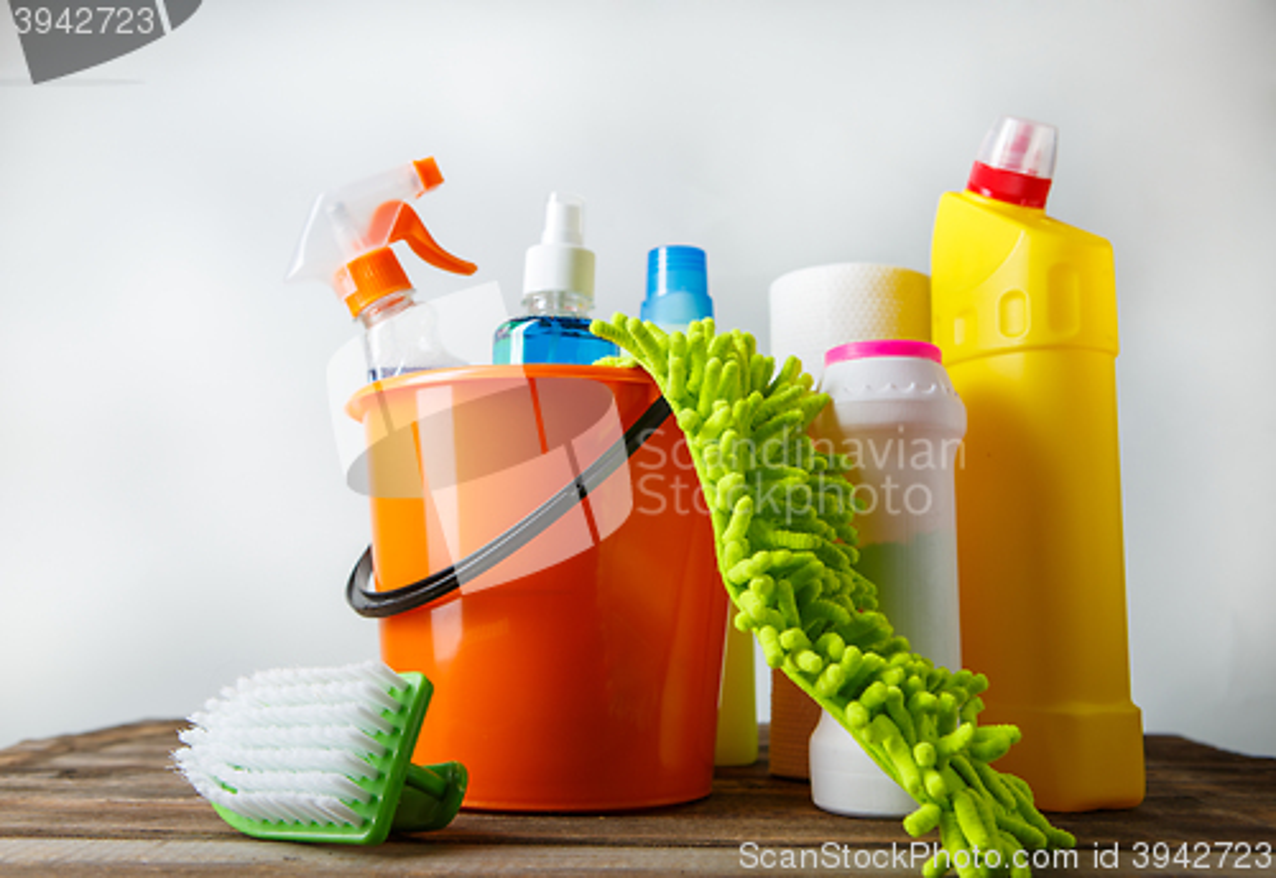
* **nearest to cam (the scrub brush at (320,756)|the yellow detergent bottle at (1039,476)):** scrub brush
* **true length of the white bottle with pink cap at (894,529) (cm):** 19.4
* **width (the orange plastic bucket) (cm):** 19.1
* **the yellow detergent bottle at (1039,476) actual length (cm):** 30.4
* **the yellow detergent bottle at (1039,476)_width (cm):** 7.0
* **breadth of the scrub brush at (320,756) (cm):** 6.4
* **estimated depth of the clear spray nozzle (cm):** 57.9
